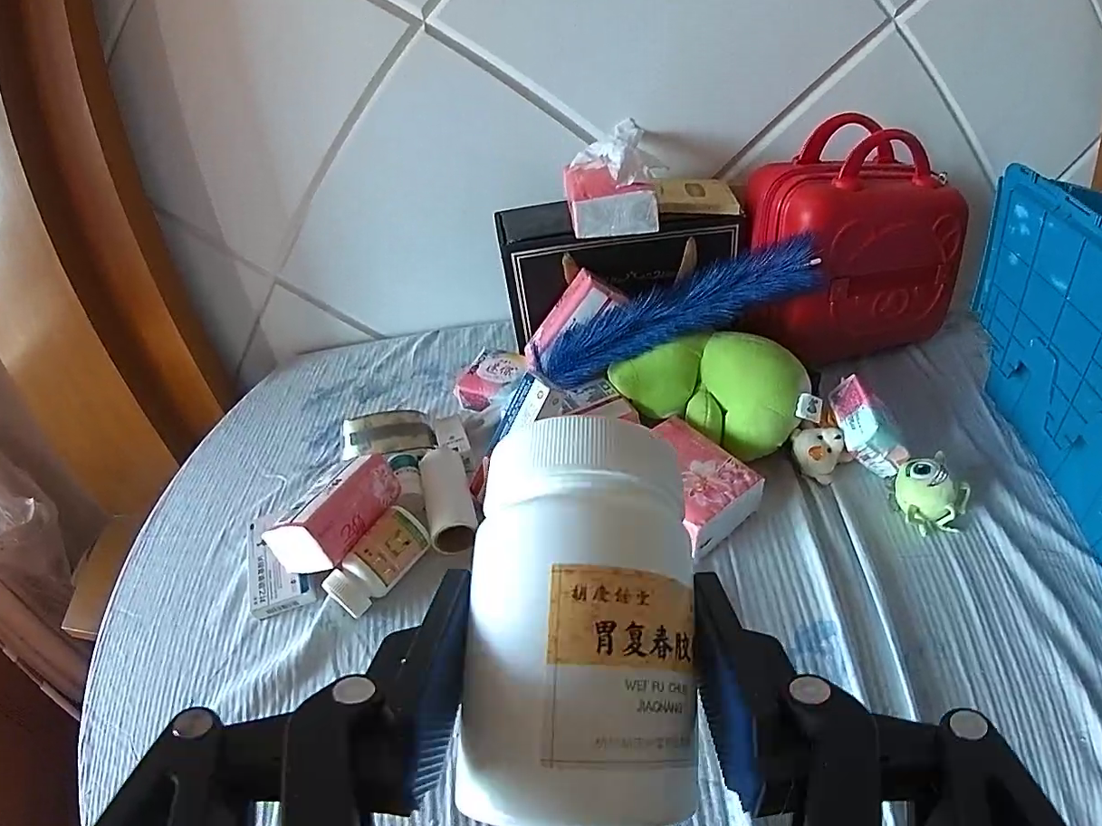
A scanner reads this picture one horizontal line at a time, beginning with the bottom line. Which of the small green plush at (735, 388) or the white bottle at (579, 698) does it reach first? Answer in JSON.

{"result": "the white bottle"}

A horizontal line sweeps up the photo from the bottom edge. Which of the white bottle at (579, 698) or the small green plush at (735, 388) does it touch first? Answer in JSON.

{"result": "the white bottle"}

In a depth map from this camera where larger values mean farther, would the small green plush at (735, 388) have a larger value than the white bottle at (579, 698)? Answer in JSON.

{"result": "yes"}

